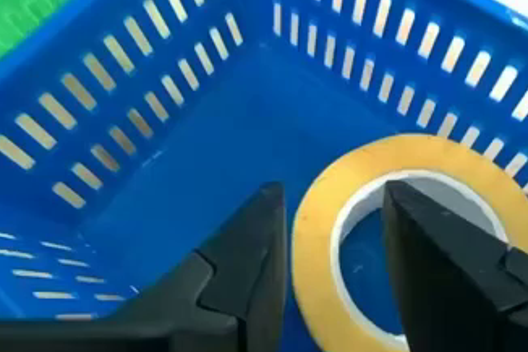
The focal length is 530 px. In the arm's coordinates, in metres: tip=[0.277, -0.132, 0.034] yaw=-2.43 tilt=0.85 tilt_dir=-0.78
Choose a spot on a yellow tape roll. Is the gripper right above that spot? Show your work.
Yellow tape roll: pixel (324, 255)
Where the gripper would land: (346, 242)
Offset right in the image ≈ -0.005 m
Offset up in the image ≈ -0.004 m
Image right, in the arm's axes = (cos(yaw), sin(yaw)) = (cos(-2.43), sin(-2.43)) = (-0.757, -0.653)
Image up, in the arm's axes = (-sin(yaw), cos(yaw)) = (0.653, -0.757)
Move = offset right * image right + offset up * image up = -0.005 * (-0.757, -0.653) + (-0.004) * (0.653, -0.757) = (0.001, 0.006) m
Goal = tip + move = (0.277, -0.132) + (0.001, 0.006) = (0.278, -0.126) m
Length of the move = sqrt(0.001^2 + 0.006^2) = 0.006 m
Lined up (within 0.02 m)? 0.006 < 0.02, so yes
